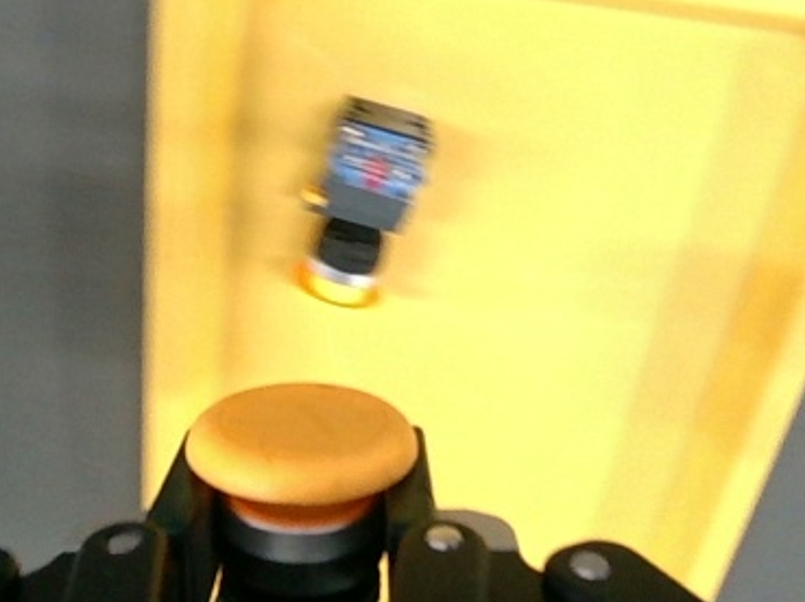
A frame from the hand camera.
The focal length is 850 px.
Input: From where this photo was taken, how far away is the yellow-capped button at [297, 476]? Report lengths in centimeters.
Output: 12.5
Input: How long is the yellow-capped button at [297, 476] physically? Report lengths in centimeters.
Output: 3.8
